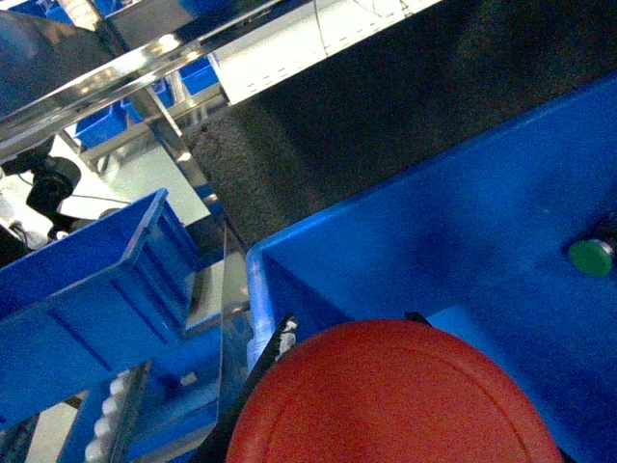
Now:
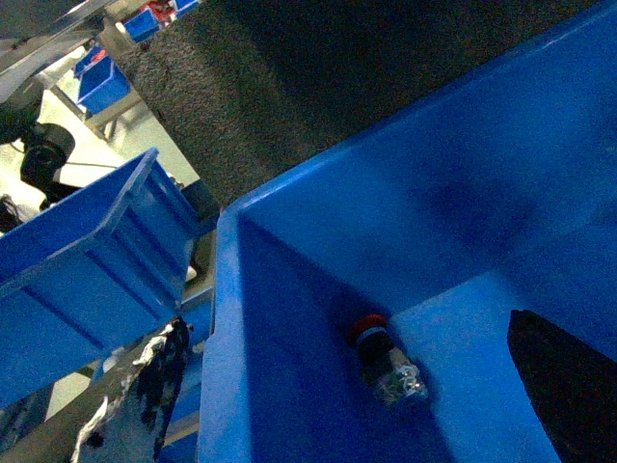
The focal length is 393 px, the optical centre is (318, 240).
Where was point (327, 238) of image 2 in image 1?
[329, 273]
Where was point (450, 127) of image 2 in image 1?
[425, 192]
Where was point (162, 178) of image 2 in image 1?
[170, 217]
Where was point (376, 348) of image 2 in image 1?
hidden
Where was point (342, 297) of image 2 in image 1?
[338, 322]
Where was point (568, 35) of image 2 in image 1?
[507, 132]
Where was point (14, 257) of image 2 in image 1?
[21, 284]
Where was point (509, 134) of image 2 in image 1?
[468, 198]
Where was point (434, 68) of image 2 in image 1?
[413, 150]
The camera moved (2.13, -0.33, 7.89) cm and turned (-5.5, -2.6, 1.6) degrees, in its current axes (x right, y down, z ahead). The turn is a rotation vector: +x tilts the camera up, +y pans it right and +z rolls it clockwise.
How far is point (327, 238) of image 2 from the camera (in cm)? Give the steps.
Same point in image 1: (329, 273)
Lens distortion: small
Corrected for the turn = (329, 273) rotated by (5.5, 2.6, -1.6) degrees = (347, 235)
Parallax in x = 347 − 327 = 20 px
Pixels from centre = 347 − 318 = 29 px
Depth = (focal length × move right − pixels from centre × move ahead) / parallax = (393 × 2.13 − 29 × 7.89) / 20 = (837.09 − 228.81) / 20 = 608.28 / 20 = 30.4 cm
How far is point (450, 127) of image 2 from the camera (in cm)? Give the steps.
Same point in image 1: (425, 192)
Lens distortion: small
Corrected for the turn = (425, 192) rotated by (5.5, 2.6, -1.6) degrees = (444, 149)
Parallax in y = 149 − 127 = 22 px
Pixels from centre = 149 − 240 = -91 px
Depth = (focal length × move down − pixels from centre × move ahead) / parallax = (393 × (-0.33) − (-91) × 7.89) / 22 = (-129.69 − (-717.99)) / 22 = 588.3 / 22 = 26.7 cm
